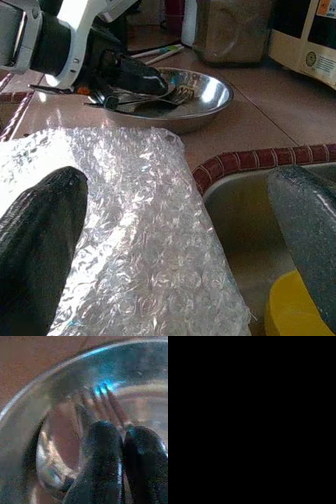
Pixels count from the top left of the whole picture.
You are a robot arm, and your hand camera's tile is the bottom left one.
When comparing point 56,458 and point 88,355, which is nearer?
point 56,458

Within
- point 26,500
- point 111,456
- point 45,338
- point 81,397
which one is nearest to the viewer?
point 111,456

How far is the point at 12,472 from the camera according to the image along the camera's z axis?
0.442 feet

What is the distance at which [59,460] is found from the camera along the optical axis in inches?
5.21

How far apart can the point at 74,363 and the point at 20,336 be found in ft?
0.387

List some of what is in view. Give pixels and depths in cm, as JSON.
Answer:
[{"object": "spoon", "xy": [56, 457], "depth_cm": 13.4}, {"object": "bowl", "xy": [155, 391], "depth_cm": 15.6}, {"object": "fork", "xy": [101, 403], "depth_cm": 14.9}]

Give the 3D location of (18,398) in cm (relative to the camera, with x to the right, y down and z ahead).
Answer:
(-3.9, -1.3, 14.9)

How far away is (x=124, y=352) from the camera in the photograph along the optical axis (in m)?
0.156

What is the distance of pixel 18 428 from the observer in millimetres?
143

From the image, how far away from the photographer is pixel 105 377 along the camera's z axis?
0.527ft

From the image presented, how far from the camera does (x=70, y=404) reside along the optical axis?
0.494 feet

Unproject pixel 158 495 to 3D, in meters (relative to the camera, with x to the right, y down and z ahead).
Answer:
(0.019, 0.019, 0.059)

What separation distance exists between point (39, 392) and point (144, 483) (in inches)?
4.02

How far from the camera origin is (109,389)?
0.159 metres

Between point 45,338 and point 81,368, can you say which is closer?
point 81,368

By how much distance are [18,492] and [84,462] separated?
0.074 meters

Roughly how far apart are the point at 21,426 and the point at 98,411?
1.81 inches

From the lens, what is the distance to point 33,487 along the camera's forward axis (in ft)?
0.450
